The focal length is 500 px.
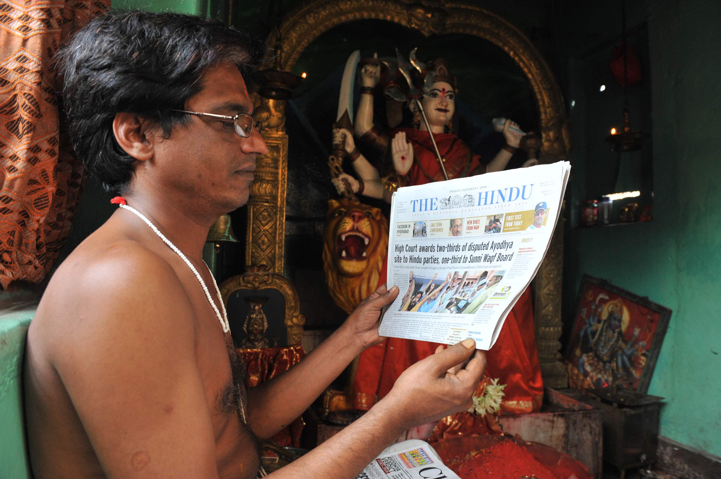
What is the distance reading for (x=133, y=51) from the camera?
37.2 inches

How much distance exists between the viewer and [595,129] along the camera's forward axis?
3.85 m

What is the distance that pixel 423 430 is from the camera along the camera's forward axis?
8.39ft

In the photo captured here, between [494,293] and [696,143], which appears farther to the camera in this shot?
[696,143]

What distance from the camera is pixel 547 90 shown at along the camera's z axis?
3637 mm

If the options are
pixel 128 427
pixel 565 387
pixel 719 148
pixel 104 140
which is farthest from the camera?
pixel 565 387

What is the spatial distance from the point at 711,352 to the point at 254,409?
2.75 m

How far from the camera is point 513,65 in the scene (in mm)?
3709

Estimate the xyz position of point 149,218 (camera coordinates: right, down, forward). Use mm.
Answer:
(-428, -43, 1007)

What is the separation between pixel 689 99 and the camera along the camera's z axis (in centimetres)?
304

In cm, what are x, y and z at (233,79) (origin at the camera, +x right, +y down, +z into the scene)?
(-27, -34, 106)

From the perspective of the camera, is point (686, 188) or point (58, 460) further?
point (686, 188)

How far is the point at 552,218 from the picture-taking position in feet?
3.29

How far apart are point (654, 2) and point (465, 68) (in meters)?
1.27

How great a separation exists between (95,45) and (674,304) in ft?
11.0

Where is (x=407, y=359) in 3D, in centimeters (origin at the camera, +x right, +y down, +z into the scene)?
(27, 70, 286)

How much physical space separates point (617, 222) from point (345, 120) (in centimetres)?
209

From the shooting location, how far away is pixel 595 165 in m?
3.83

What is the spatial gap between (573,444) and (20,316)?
2948mm

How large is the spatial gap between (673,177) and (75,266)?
3397 millimetres

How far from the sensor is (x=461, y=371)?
1.01 metres

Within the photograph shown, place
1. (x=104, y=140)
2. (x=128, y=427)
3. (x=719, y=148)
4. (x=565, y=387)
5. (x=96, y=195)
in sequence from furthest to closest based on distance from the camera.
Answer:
(x=565, y=387) > (x=719, y=148) > (x=96, y=195) > (x=104, y=140) > (x=128, y=427)
